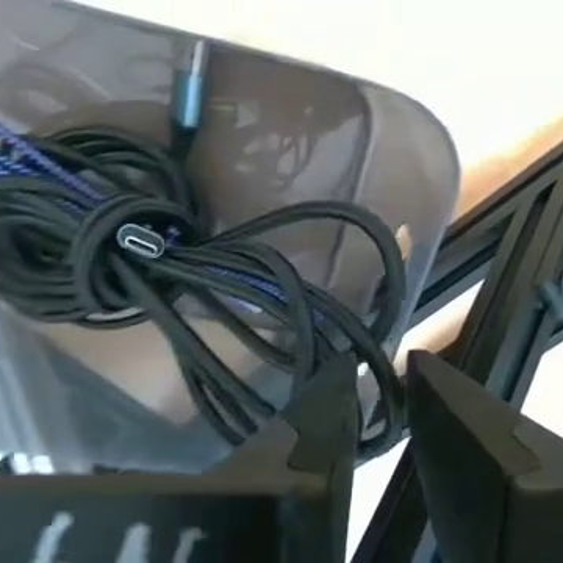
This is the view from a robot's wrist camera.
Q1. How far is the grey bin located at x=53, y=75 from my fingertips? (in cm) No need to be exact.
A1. 17cm.

